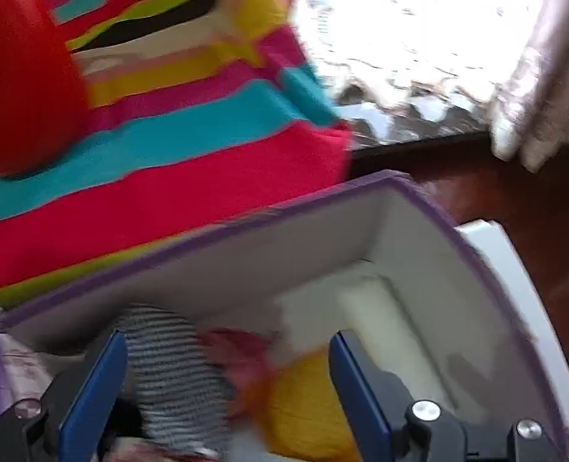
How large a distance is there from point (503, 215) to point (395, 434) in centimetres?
116.2

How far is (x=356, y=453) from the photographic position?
0.772 ft

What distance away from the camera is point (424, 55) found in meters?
0.904

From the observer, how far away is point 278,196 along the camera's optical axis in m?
0.259

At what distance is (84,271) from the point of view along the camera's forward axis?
22.3cm

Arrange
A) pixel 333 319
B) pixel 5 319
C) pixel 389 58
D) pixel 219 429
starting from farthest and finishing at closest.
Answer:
pixel 389 58 > pixel 333 319 > pixel 219 429 > pixel 5 319

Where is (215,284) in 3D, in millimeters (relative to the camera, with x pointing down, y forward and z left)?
(38, 268, 49)

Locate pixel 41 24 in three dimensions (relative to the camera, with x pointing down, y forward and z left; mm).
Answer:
(-161, 215, 178)

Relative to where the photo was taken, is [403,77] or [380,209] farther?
[403,77]

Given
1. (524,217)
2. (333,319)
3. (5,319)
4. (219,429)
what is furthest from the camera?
(524,217)

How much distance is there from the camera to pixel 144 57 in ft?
1.204

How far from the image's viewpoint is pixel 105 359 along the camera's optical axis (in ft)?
0.292

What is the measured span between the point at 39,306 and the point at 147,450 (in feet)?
0.372

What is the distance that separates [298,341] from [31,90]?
0.291 m

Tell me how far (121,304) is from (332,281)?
18.0 cm

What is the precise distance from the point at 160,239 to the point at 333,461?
19.8 centimetres

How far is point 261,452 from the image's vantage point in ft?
0.800

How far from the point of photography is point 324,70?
88.7cm

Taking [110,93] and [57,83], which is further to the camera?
[110,93]

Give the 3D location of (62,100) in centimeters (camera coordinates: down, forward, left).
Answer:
(-10.8, 25.7, 17.6)

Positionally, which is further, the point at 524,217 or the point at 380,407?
the point at 524,217

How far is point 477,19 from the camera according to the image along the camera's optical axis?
0.825m

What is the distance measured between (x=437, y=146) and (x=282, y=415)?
3.569 feet
